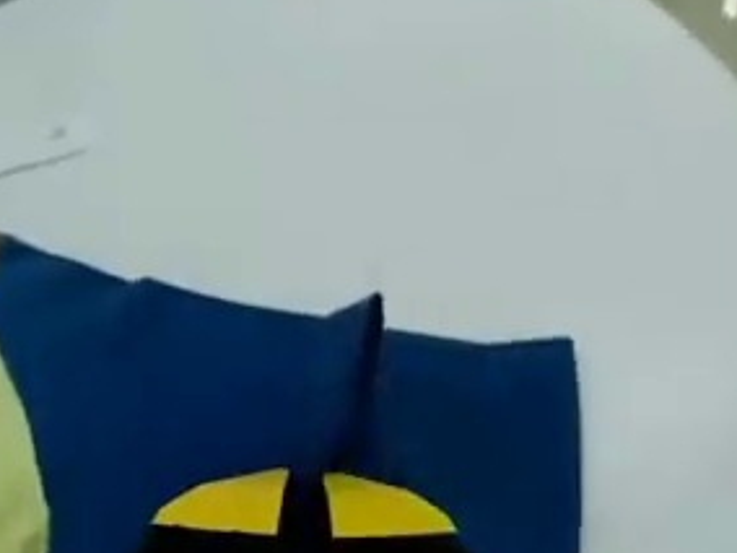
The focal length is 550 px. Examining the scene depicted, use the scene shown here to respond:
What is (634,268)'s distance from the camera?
22.1 centimetres

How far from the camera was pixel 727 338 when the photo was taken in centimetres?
19.0

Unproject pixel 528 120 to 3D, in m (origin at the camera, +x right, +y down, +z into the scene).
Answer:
(0.092, -0.085, 0.294)

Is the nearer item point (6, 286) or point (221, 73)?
point (6, 286)

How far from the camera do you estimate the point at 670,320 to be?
0.202 m

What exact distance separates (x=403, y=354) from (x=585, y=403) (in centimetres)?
7.2

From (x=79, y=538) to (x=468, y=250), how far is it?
7.93 inches

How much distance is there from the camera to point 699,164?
0.252 m

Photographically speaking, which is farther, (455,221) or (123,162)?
(123,162)

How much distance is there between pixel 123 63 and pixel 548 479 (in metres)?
0.474

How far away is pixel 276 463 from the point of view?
0.617ft

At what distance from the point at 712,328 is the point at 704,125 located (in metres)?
0.140

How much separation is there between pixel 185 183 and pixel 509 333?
0.203m

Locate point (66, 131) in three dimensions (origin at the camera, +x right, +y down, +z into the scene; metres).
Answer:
(-0.239, -0.113, 0.380)

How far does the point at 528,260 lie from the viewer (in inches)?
9.21

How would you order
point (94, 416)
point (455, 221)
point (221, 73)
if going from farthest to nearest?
point (221, 73) > point (455, 221) > point (94, 416)

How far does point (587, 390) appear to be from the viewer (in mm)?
191

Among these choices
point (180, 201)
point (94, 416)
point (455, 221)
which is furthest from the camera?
point (180, 201)

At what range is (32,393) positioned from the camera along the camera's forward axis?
219mm

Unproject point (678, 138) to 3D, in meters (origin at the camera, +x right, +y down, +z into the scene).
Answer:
(0.176, -0.071, 0.267)

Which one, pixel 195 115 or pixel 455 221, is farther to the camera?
pixel 195 115

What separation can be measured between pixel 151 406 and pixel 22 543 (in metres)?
0.084

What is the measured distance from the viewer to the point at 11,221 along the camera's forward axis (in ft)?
1.031
